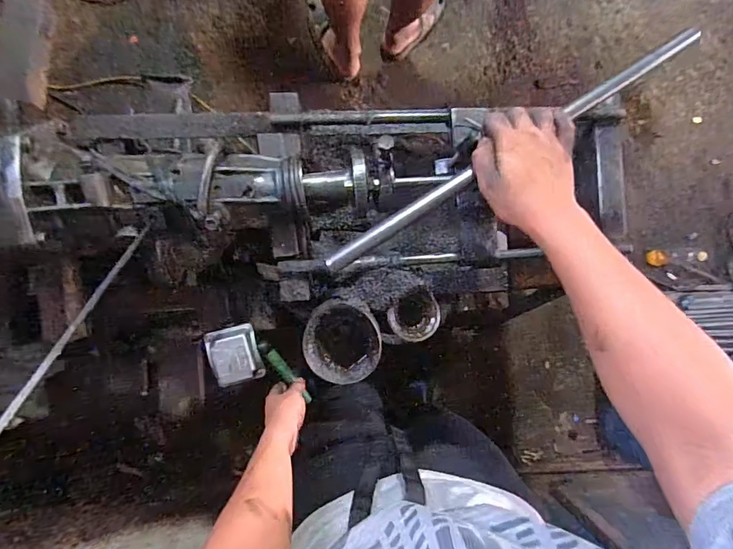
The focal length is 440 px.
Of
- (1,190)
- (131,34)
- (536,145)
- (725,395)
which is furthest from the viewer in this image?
(131,34)

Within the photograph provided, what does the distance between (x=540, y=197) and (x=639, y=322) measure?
0.476ft

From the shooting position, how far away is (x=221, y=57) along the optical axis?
1.367 metres

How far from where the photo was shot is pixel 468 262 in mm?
624

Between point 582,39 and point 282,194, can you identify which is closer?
point 282,194

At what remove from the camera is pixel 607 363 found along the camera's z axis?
328mm

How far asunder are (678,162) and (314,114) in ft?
4.480

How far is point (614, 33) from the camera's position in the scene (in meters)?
1.432

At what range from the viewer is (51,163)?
54.5 centimetres

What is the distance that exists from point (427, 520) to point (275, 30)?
4.618 ft

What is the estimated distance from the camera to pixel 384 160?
0.567m

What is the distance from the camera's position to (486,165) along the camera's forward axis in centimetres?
42.1

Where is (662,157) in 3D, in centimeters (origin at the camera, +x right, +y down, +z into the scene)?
(98.8, -38.8, 142.4)

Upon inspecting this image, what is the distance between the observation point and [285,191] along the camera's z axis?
0.567 metres

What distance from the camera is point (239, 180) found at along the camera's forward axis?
0.557m

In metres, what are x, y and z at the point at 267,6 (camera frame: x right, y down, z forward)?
(-0.283, -0.784, 1.353)

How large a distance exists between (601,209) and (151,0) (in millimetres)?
1346

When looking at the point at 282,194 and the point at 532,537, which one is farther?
the point at 282,194

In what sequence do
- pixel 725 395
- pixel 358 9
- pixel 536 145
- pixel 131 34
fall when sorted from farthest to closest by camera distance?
pixel 131 34 → pixel 358 9 → pixel 536 145 → pixel 725 395

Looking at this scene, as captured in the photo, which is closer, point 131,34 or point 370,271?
point 370,271

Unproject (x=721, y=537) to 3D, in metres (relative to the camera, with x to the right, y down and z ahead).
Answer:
(0.202, 0.150, 0.231)

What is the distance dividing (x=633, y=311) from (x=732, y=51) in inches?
69.48

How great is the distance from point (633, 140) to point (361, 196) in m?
1.300
